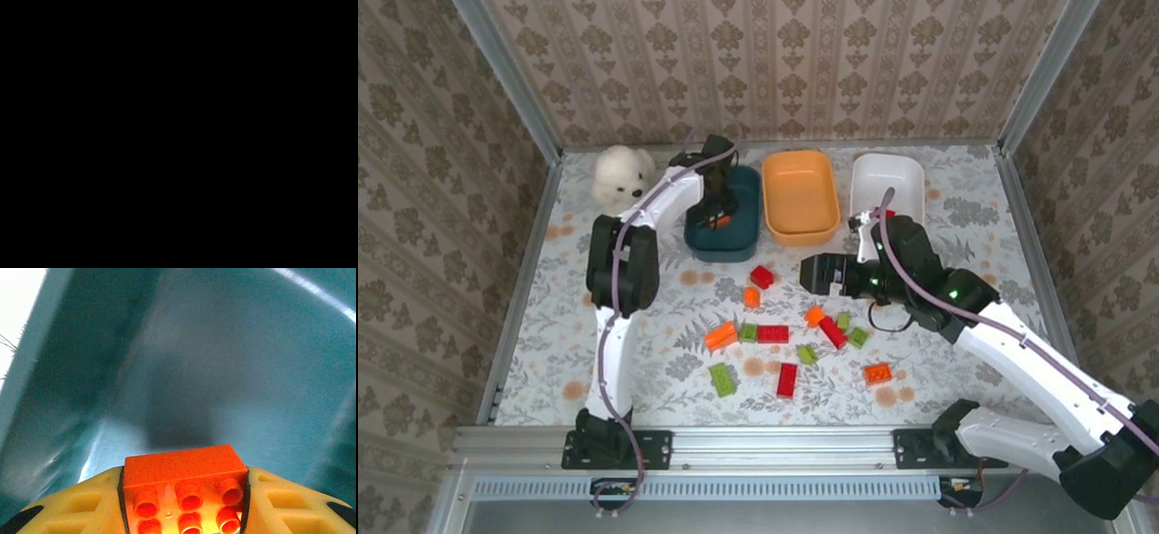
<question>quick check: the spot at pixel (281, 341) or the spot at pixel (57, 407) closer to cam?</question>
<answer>spot at pixel (57, 407)</answer>
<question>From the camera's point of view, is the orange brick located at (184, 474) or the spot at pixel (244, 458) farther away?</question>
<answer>spot at pixel (244, 458)</answer>
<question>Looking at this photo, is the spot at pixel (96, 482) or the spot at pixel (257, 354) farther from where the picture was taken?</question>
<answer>spot at pixel (257, 354)</answer>
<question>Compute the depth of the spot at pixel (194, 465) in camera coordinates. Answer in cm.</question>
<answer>8.6</answer>
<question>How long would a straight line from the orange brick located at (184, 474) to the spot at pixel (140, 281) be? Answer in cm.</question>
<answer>8.2</answer>
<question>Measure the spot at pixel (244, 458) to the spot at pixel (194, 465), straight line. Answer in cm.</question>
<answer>5.5</answer>
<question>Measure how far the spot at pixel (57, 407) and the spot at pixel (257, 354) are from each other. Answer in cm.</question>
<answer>10.1</answer>
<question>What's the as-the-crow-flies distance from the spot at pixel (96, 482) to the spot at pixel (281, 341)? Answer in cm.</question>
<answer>11.6</answer>
